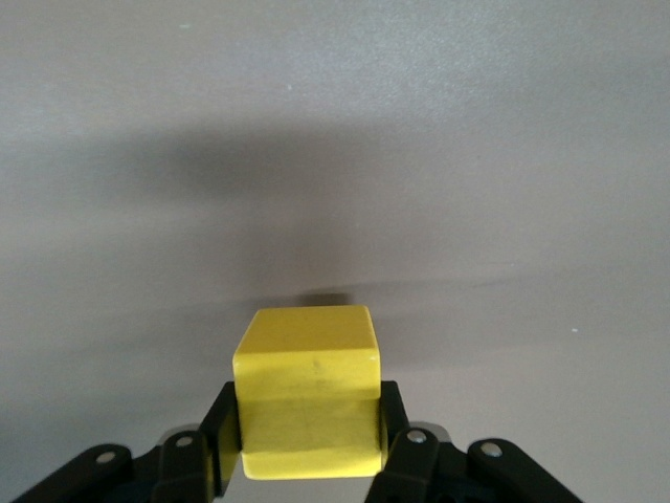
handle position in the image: No handle visible
yellow block pixel: 306,394
